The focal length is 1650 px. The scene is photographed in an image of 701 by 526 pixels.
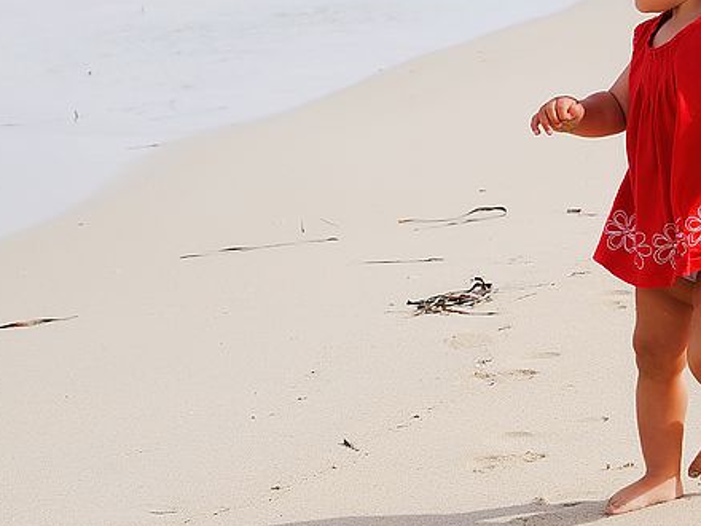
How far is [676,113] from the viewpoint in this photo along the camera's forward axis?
290 centimetres

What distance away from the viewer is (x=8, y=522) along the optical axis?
10.4ft

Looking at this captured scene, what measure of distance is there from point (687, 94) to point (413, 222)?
2301 millimetres

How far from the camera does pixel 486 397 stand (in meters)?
3.60

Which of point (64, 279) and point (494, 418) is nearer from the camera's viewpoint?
point (494, 418)

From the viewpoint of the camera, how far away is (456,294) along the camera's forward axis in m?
4.29

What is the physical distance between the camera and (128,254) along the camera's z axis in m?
4.99

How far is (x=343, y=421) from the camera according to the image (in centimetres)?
355

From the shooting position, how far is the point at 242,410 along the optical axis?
12.0 ft

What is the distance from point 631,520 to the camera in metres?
2.90

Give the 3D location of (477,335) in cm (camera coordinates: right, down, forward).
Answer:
(31, 17, 397)

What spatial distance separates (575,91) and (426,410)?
352 centimetres

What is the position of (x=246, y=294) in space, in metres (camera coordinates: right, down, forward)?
(-0.29, 0.08, 4.50)

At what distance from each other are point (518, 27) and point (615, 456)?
544 centimetres

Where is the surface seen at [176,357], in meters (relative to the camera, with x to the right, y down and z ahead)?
(-0.43, 0.23, 4.04)

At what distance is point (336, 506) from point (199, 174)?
9.39 ft

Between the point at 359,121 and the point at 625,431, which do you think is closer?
the point at 625,431

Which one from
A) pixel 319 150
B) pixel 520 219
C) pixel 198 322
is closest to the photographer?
pixel 198 322

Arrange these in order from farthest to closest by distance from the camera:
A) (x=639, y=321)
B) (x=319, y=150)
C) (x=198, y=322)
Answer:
(x=319, y=150) > (x=198, y=322) > (x=639, y=321)

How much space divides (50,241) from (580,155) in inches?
74.7

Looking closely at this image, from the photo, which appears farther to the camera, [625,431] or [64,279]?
[64,279]

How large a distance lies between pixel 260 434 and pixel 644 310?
0.92m

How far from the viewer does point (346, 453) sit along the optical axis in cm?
337
